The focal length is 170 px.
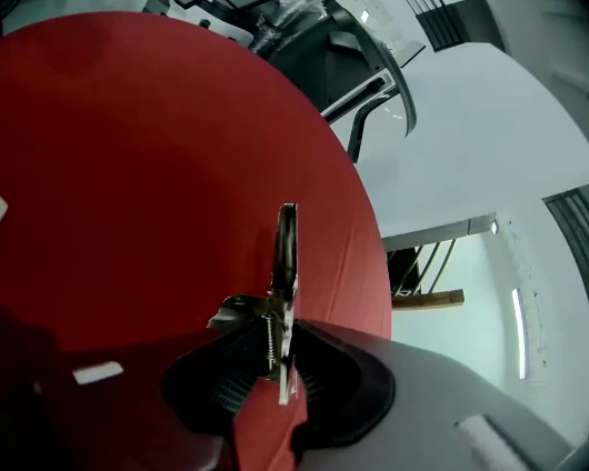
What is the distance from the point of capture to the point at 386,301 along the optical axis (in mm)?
450

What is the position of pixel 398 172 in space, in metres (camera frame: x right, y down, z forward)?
(0.582, -0.350, 0.834)

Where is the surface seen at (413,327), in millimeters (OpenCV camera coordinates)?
(1908, 1430, 2163)

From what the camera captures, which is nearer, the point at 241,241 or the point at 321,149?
the point at 241,241

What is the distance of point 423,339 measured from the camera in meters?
1.987

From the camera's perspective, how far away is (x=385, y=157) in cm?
79.2

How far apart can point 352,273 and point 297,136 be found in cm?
26.4

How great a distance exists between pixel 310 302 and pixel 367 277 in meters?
0.217

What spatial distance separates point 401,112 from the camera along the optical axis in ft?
1.852

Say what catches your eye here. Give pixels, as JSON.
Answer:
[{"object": "clip", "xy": [285, 259]}]

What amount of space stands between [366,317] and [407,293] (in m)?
2.001

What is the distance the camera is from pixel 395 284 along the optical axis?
1855 millimetres

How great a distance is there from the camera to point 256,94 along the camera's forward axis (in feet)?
0.682

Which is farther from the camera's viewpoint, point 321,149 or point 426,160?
point 426,160

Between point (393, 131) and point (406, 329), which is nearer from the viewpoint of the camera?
point (393, 131)

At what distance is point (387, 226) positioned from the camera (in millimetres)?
804

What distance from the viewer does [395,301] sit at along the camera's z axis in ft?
5.831

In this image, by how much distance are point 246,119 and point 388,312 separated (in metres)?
0.585
